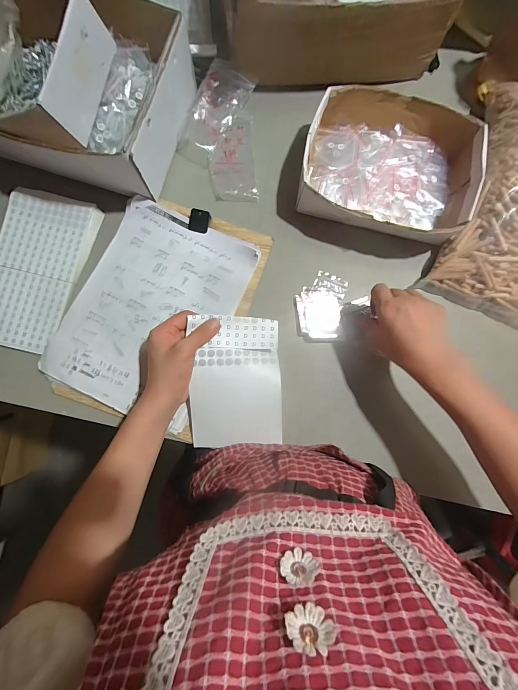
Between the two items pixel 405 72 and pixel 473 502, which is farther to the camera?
pixel 405 72

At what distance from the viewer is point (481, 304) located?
1.509 ft

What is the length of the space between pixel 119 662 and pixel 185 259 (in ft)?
1.37

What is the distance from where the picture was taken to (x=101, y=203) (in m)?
0.46

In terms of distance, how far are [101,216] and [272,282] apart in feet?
0.91

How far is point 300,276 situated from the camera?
1.516 ft

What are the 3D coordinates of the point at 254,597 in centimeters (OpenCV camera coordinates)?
(-0.3, 15.1, 18.3)

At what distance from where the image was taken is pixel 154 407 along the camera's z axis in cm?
35.9

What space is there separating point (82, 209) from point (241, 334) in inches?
12.03

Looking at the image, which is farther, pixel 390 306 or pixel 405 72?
pixel 405 72

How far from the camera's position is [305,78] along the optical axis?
1.602 ft

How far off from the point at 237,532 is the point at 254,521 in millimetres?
15

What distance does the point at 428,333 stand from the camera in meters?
0.35

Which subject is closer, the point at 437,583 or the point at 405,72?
the point at 437,583

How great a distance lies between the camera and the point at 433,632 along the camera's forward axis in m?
0.17

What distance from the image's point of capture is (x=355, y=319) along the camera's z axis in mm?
460

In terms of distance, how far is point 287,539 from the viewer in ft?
0.72

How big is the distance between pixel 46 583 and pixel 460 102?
0.87 metres

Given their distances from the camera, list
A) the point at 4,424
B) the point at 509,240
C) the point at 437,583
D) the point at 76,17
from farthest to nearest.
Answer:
the point at 4,424 > the point at 509,240 > the point at 76,17 > the point at 437,583

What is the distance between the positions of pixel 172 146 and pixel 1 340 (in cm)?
37.8

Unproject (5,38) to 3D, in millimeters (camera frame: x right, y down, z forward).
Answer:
(-332, -401, 401)

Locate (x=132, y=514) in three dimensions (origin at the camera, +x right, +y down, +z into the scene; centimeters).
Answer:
(-14.4, 19.2, 34.6)

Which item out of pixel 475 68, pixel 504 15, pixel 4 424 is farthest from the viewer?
pixel 4 424
